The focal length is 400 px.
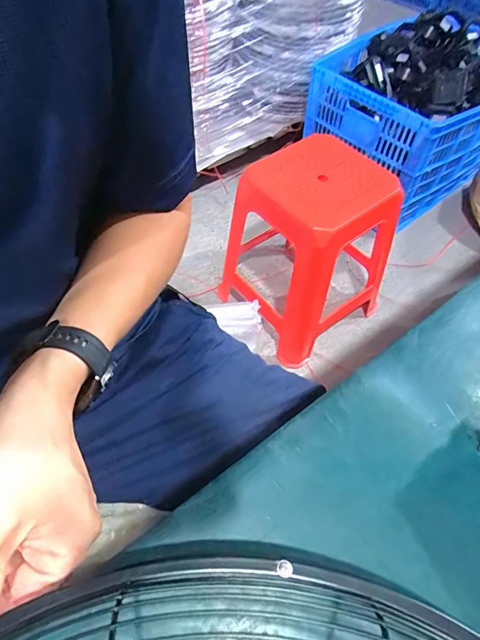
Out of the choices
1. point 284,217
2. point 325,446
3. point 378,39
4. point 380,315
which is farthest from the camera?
point 378,39

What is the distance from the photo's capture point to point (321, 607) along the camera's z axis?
8.20 inches

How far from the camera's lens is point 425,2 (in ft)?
7.121

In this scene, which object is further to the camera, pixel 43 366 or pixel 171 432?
pixel 171 432

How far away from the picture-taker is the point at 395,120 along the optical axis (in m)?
1.094

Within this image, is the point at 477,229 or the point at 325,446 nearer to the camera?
the point at 325,446

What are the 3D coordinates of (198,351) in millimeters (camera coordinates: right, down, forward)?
(-46, 35, 442)

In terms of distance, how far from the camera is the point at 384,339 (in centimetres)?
114.4

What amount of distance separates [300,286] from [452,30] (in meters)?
1.142

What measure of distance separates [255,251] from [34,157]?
115.0 centimetres

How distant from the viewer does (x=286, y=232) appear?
85.7 cm

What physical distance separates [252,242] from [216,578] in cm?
123.7

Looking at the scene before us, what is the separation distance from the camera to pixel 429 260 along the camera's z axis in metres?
1.351

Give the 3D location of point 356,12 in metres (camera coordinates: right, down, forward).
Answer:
(0.362, -0.952, 1.226)

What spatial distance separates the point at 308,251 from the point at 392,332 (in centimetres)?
49.3

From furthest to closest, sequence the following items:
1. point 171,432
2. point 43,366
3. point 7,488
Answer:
point 171,432, point 43,366, point 7,488

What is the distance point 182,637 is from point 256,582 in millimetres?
45

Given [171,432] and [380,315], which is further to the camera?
[380,315]

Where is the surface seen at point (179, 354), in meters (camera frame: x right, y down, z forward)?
(-0.065, 0.038, 0.428)

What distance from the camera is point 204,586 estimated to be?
0.213 m

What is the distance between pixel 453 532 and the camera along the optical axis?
0.749 ft

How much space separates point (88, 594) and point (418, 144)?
121.0 cm

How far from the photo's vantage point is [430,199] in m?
1.342
